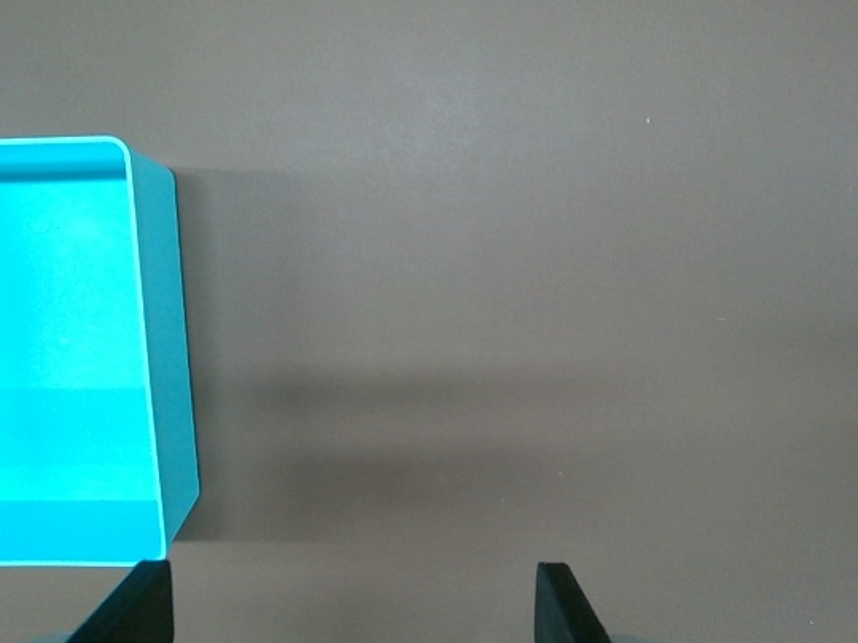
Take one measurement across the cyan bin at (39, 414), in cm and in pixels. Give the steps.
Actual size ≈ 32.2 cm
Edges: (35, 138), (41, 563)
Size in the image = √((41 - 35)² + (563 - 138)²) = 425 px
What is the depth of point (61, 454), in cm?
57.1
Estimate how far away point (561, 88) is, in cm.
50.0
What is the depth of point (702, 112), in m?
0.499
